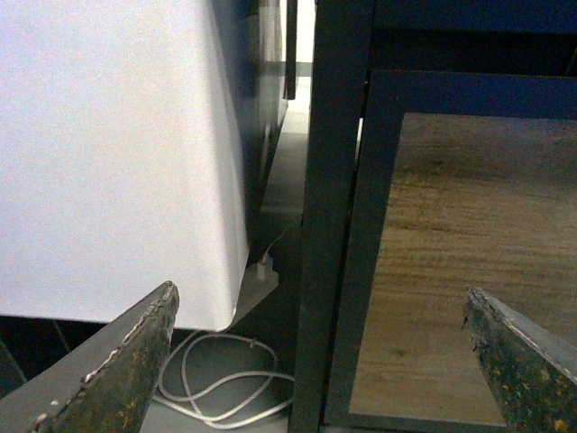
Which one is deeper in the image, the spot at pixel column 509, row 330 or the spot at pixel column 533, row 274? the spot at pixel column 533, row 274
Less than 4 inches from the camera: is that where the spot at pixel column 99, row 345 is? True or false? true
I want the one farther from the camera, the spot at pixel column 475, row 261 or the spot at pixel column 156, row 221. the spot at pixel column 475, row 261
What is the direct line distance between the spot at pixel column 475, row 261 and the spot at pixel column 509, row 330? 12.1 inches
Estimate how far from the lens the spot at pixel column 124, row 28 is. 8.6 inches
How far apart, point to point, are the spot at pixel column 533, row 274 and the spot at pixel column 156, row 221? 14.3 inches
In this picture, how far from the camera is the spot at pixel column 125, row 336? 2.9 inches
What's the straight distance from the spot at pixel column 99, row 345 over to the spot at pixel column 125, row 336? 0.2 inches
